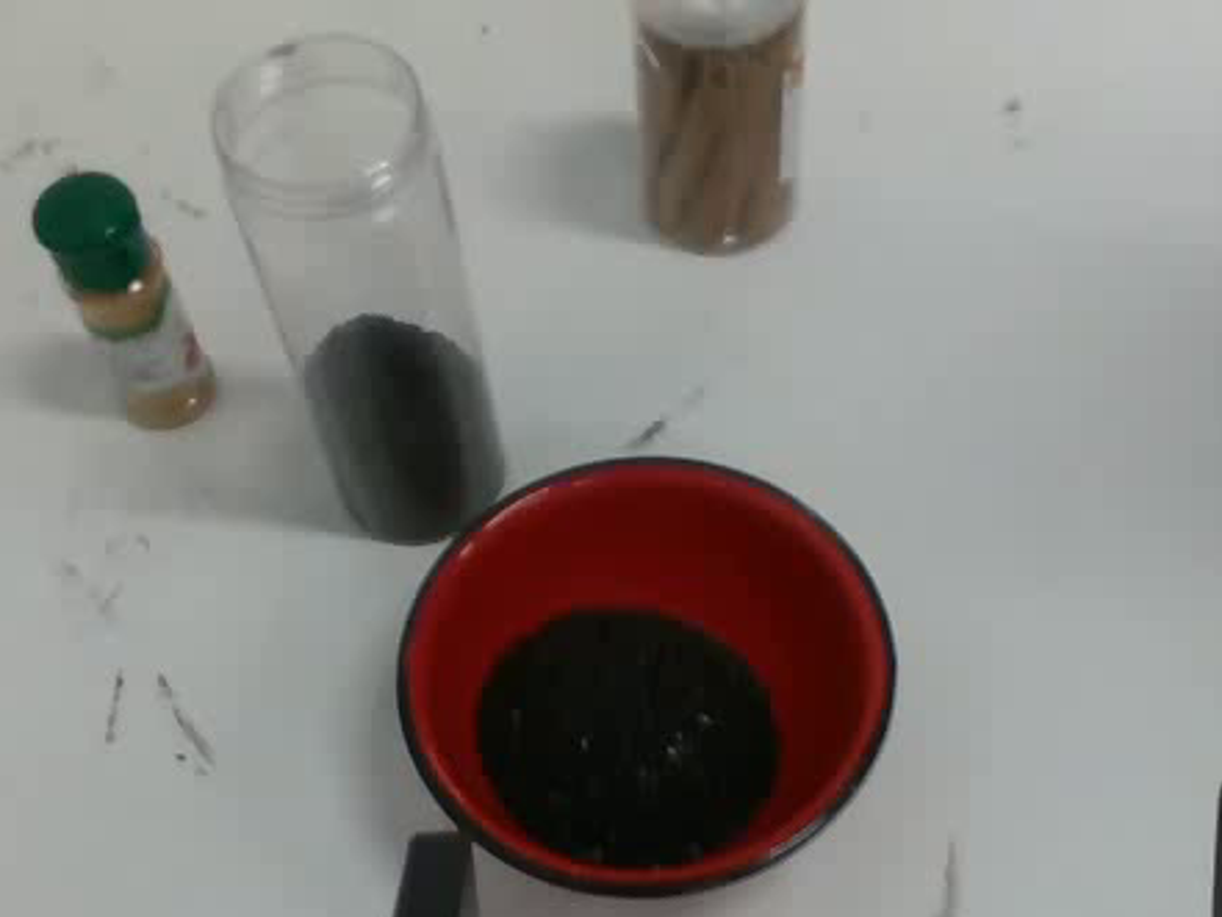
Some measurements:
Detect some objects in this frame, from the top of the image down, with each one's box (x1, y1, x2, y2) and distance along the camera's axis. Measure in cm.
- jar of cinnamon sticks: [635, 0, 806, 252]; 59.9 cm
- clear plastic jar: [213, 36, 504, 543]; 49.3 cm
- spice bottle green cap: [33, 172, 152, 294]; 57.1 cm
- red bowl: [399, 457, 895, 898]; 56.2 cm

